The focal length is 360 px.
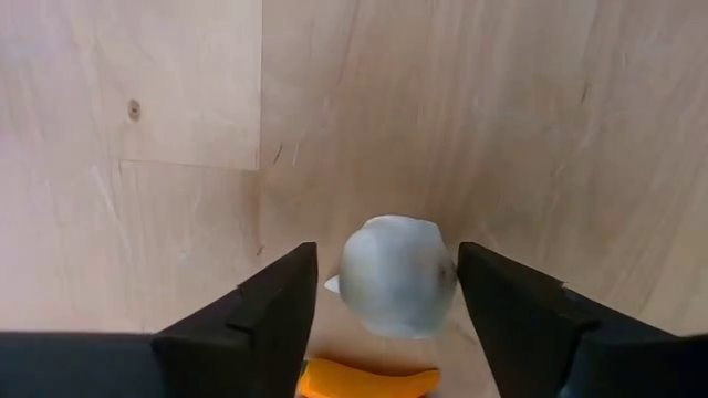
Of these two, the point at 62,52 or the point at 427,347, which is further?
the point at 427,347

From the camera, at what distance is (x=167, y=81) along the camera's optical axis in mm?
103

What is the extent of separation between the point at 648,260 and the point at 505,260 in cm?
7.1

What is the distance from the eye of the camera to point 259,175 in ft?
0.365

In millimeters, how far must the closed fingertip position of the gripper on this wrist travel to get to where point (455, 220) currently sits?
27

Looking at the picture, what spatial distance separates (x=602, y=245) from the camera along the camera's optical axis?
121 mm

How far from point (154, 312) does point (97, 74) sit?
79 mm

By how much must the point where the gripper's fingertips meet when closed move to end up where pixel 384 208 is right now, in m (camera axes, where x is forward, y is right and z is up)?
(0.006, -0.001, 0.017)

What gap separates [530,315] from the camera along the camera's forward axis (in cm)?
7.1

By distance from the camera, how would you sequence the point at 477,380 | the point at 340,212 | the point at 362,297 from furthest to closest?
1. the point at 477,380
2. the point at 340,212
3. the point at 362,297

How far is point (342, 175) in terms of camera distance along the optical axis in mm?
112

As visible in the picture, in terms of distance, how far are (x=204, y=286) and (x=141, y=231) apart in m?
0.027

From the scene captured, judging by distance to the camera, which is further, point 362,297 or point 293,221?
point 293,221

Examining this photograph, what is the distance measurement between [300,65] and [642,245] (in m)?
0.127

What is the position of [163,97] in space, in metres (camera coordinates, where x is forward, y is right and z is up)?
(0.104, -0.057, 0.031)

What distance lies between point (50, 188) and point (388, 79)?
0.361 ft

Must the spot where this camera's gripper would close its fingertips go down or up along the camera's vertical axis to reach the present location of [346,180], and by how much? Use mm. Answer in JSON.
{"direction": "up", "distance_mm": 26}

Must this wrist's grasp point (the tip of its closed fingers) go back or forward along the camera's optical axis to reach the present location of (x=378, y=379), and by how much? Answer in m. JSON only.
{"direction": "forward", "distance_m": 0.019}

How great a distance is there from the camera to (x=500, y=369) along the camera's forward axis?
83 millimetres

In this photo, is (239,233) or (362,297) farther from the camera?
(239,233)

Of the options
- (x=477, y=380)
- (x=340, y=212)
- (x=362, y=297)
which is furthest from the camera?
(x=477, y=380)

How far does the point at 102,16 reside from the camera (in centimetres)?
9.7

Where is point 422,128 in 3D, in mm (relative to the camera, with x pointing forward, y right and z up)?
(108, 20, 22)

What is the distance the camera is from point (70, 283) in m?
0.121

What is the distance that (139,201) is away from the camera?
11.3cm

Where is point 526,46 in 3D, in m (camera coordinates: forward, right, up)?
(0.102, 0.048, 0.044)
